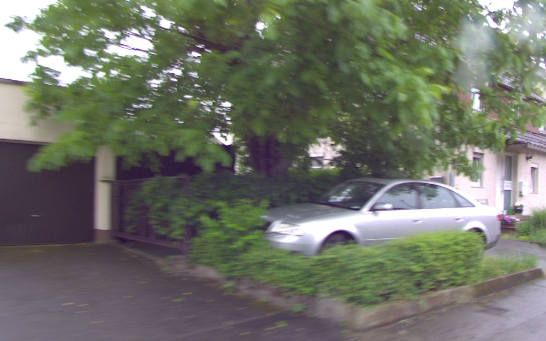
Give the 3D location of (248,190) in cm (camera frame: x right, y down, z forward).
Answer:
(-41, 33, 782)

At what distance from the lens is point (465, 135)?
29.6 ft

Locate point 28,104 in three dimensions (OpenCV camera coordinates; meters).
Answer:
(-4.94, -1.27, 9.59)

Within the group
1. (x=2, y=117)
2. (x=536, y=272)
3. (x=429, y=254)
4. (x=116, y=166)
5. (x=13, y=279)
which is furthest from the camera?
(x=116, y=166)

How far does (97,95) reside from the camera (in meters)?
7.91

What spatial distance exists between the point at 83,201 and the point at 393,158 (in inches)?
276

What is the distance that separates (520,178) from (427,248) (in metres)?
12.5

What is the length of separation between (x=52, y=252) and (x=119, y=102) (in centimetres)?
396

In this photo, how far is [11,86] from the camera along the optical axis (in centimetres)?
985

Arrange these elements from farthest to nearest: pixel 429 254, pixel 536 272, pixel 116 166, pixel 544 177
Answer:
pixel 544 177 > pixel 116 166 > pixel 536 272 > pixel 429 254

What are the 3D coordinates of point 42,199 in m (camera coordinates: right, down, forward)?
(-5.05, 0.63, 10.24)

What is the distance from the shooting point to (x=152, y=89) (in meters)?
7.27

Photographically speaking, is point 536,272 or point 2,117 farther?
point 2,117

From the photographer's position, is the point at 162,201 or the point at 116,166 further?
the point at 116,166

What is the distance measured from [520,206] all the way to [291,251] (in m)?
12.6

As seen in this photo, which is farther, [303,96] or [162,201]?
[162,201]

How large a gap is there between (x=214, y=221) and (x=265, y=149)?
2764 mm

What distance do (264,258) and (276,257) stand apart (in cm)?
17

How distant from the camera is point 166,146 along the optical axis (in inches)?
256

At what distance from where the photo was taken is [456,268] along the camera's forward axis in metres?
5.79

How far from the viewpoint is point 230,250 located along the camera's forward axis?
6500 millimetres

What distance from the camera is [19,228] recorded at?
1000cm

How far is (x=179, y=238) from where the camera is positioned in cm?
742
